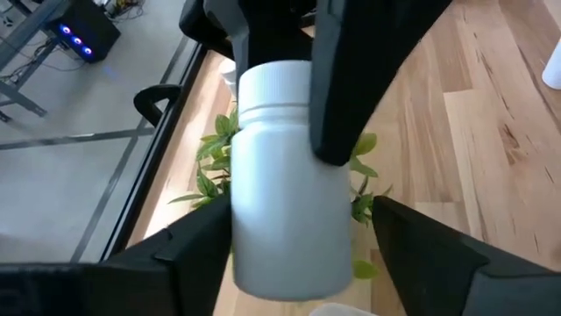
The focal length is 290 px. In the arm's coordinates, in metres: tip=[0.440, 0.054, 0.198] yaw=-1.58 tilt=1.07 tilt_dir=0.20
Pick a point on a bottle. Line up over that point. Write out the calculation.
Bottle: pixel (291, 202)
Spot straight below the gripper: (308, 209)
Gap right in the picture ≈ 0.002 m
Gap up in the picture ≈ -0.012 m (measured in the arm's xy plane; from this camera angle, the point appears above the landing spot)
Picture right, in the arm's axes = (cos(yaw), sin(yaw)) = (cos(-1.58), sin(-1.58)) = (-0.009, -1.000)
Picture up, in the arm's axes = (-sin(yaw), cos(yaw)) = (1.000, -0.009)
Move = gap right · picture right + gap up · picture up = 0.002 · (-0.009, -1.000) + (-0.012) · (1.000, -0.009) = (-0.012, -0.002) m
New position = tip + move = (0.440, 0.054) + (-0.012, -0.002) = (0.428, 0.052) m
Distance to move = √((-0.012)² + (-0.002)²) = 0.012 m
Lined up already (within 0.02 m)? 0.012 < 0.02, so yes
